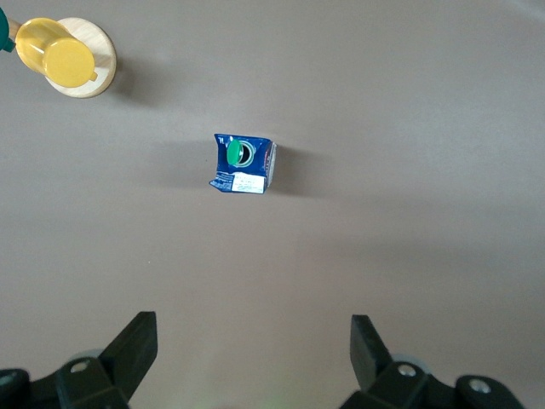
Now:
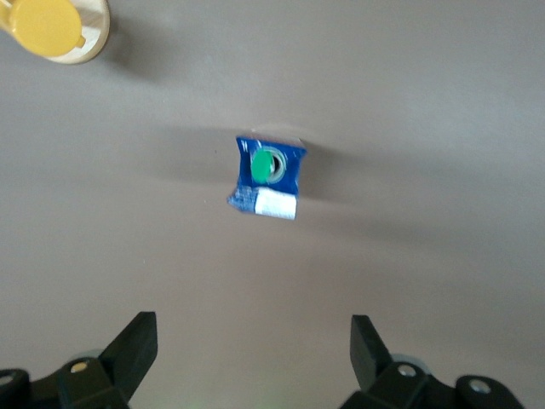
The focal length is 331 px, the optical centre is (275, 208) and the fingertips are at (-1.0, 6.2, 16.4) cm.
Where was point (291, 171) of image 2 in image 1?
[259, 157]
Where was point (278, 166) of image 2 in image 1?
[247, 153]
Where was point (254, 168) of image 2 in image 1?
[229, 156]
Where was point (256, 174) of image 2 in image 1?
[231, 160]
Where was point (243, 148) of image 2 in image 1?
[219, 141]
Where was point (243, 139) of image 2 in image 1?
[220, 135]
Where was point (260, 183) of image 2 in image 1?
[235, 169]
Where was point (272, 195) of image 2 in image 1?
[246, 177]
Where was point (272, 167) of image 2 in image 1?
[242, 152]
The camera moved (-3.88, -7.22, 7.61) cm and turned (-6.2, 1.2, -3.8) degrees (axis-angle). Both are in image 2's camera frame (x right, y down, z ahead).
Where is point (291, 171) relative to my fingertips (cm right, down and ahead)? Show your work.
Match in image 1: (259, 157)
Lens distortion: small
With the camera's turn undone = (259, 157) rotated by (6.2, -1.2, 3.8) degrees = (256, 118)
Parallax in y = 118 - 171 = -53 px
Pixels from centre = 118 - 208 = -90 px
Depth = (focal length * move down - pixels from centre * move ahead) / parallax = (331 * (-7.22) - (-90) * 7.61) / (-53) = (-2389.82 - (-684.9)) / (-53) = -1704.92 / (-53) = 32.2 cm
Right of the camera = (x - centre x) * depth / focal length = (291 - 275) * 32.2 / 331 = 1.6 cm
Down from the camera = (y - centre y) * depth / focal length = (171 - 208) * 32.2 / 331 = -3.6 cm
Offset = (right, down, depth) - fingertips = (1.6, -3.6, 32.2) - (-1.0, 6.2, 16.4) = (2.6, -9.8, 15.8) cm
Between the fingers? no
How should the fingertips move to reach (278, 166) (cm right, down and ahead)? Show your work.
Match in image 1: (247, 153)
Lens distortion: small
With the camera's turn undone = (247, 153) rotated by (6.2, -1.2, 3.8) degrees = (244, 113)
Parallax in y = 113 - 166 = -53 px
Pixels from centre = 113 - 208 = -95 px
Depth = (focal length * move down - pixels from centre * move ahead) / parallax = (331 * (-7.22) - (-95) * 7.61) / (-53) = (-2389.82 - (-722.95)) / (-53) = -1666.87 / (-53) = 31.5 cm
Right of the camera = (x - centre x) * depth / focal length = (278 - 275) * 31.5 / 331 = 0.3 cm
Down from the camera = (y - centre y) * depth / focal length = (166 - 208) * 31.5 / 331 = -4.0 cm
Offset = (right, down, depth) - fingertips = (0.3, -4.0, 31.5) - (-1.0, 6.2, 16.4) = (1.3, -10.2, 15.1) cm
Between the fingers? no
